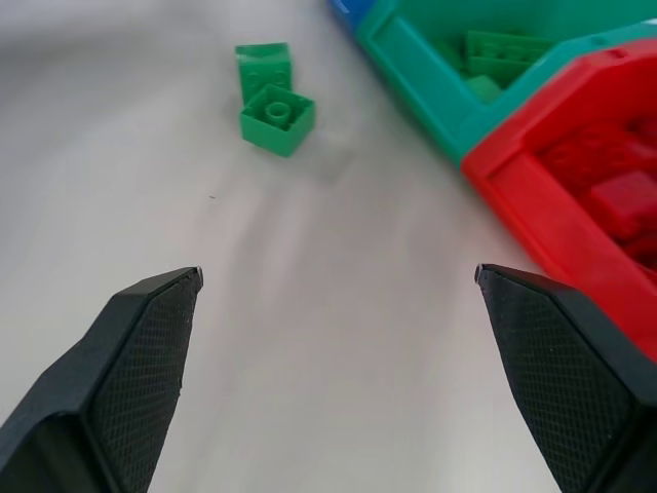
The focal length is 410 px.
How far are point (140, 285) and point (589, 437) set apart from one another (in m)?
0.08

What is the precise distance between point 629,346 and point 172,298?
0.08 metres

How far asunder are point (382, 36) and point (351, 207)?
107 millimetres

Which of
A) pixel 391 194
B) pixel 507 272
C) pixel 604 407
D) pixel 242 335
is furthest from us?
pixel 391 194

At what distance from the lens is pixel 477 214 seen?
0.22m

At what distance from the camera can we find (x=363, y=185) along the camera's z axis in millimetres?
228

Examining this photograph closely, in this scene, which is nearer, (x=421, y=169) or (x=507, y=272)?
(x=507, y=272)

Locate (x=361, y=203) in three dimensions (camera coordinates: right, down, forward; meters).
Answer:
(0.021, -0.022, 0.221)

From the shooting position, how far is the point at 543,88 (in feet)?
0.58

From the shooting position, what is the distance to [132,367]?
0.07 m

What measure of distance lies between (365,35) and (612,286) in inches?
7.41

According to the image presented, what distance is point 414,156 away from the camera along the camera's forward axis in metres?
0.24

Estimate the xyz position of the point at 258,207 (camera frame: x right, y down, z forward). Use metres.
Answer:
(-0.034, -0.020, 0.218)

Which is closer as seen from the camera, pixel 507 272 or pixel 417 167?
pixel 507 272

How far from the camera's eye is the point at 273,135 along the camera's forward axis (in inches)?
8.54

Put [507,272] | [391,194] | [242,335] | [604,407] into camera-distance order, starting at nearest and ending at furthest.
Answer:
1. [604,407]
2. [507,272]
3. [242,335]
4. [391,194]

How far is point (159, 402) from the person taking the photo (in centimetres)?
7.5

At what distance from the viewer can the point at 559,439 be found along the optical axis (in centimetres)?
6.9

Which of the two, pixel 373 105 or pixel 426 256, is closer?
pixel 426 256

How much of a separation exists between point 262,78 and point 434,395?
0.19 m

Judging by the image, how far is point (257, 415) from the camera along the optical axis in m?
0.16

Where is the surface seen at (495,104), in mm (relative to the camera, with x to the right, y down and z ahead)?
(81, -66, 191)

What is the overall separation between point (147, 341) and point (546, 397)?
0.07 metres
